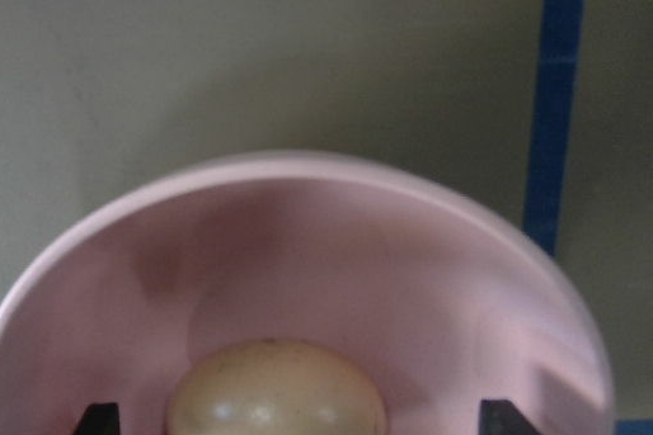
The egg at (277, 415) is located 13 millimetres from the end effector's fingertips.
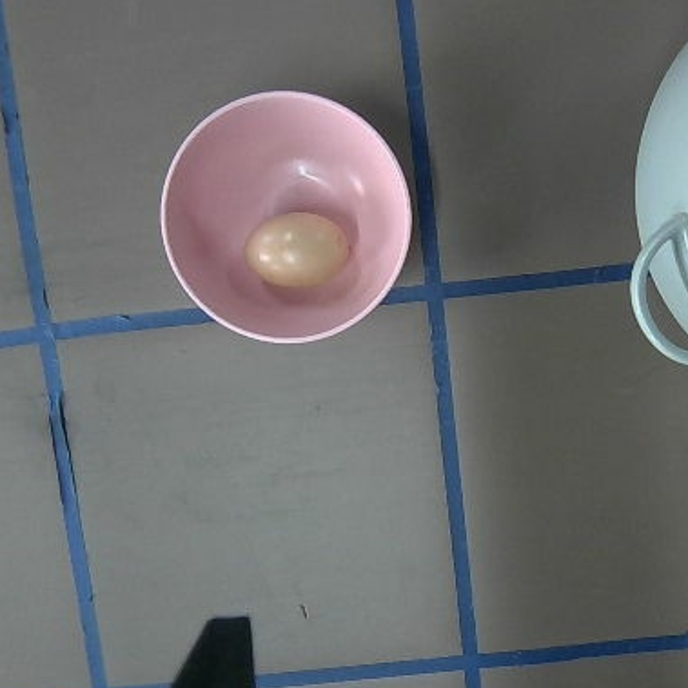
The egg is located 341 millimetres from the end effector's fingertips.
